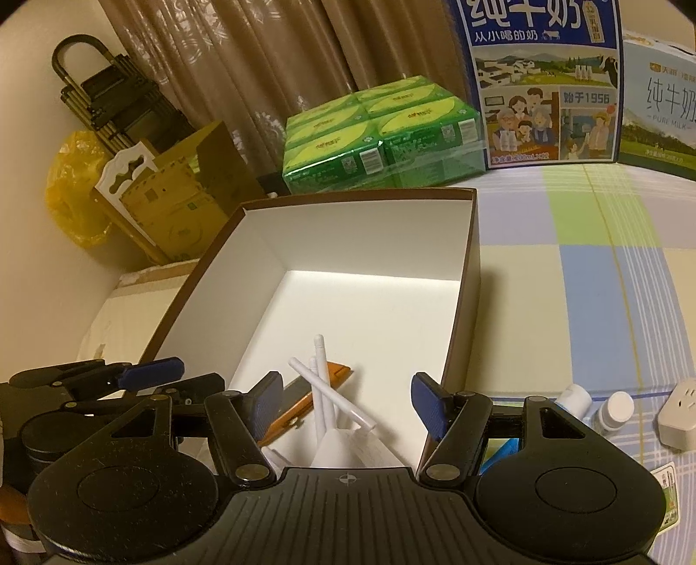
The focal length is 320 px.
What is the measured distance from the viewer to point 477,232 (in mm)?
241

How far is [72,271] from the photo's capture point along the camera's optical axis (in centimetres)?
103.0

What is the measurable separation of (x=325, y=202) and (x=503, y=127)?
0.27m

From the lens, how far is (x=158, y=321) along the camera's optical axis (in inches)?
36.79

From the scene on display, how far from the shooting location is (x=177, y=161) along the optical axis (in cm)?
80.0

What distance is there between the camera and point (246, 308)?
36.0cm

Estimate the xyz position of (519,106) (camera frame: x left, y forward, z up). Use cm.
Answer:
(-21.6, 31.9, 24.6)

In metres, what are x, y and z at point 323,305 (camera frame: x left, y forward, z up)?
(0.029, 0.365, -0.006)

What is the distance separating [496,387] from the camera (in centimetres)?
25.1

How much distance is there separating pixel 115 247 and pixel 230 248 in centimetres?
133.5

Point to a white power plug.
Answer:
(678, 417)

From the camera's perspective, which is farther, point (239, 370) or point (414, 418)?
point (239, 370)

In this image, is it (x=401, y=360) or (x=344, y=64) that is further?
(x=344, y=64)

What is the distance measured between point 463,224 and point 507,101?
0.725 feet

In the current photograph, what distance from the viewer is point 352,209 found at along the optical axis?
29.1 cm

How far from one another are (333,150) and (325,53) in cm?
108.0

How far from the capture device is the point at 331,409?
0.24m

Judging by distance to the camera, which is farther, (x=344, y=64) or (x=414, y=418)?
(x=344, y=64)
